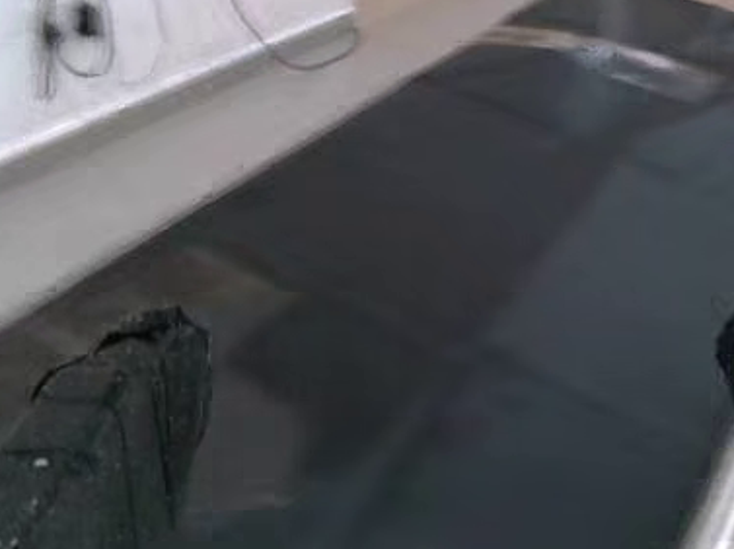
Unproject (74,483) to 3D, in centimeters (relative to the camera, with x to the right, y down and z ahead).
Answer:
(-2.5, 1.8, 6.8)

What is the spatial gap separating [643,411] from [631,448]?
2.0 centimetres

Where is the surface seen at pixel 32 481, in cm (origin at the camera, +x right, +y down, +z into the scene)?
(-2.8, 1.7, 6.6)

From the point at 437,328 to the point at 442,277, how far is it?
0.03m

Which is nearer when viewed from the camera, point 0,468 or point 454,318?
point 0,468

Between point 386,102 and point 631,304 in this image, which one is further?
point 386,102

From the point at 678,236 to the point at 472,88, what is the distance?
0.560 ft

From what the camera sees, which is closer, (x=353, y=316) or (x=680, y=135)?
(x=353, y=316)

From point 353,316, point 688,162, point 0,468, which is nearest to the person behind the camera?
point 0,468

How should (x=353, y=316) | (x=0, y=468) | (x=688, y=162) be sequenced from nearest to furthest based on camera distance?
(x=0, y=468) < (x=353, y=316) < (x=688, y=162)

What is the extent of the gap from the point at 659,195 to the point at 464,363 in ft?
0.58

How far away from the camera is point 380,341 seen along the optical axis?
1.001 feet

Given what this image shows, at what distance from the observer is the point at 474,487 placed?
25.5 cm

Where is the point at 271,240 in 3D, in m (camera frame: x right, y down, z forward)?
(-0.043, -0.015, 0.350)

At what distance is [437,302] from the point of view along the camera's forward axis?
1.070ft

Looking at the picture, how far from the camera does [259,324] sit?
0.31 meters

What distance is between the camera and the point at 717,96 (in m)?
0.51

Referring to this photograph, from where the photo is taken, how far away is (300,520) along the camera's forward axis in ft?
0.79

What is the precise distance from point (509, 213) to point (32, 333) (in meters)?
0.22

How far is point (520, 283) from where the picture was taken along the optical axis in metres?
0.34

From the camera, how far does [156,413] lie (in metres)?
0.09

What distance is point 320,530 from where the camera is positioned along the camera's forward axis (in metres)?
0.24

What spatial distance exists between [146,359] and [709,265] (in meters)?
0.33
